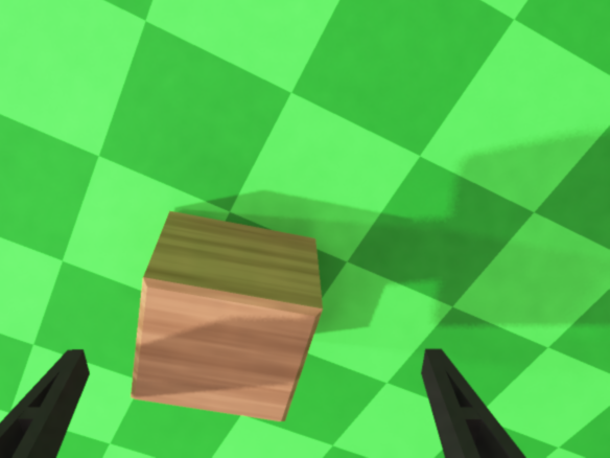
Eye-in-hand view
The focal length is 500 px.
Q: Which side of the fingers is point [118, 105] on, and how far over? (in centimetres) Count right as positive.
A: -3.6
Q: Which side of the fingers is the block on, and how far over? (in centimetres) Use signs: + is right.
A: -0.6
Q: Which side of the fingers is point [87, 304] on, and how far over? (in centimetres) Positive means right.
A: -5.7
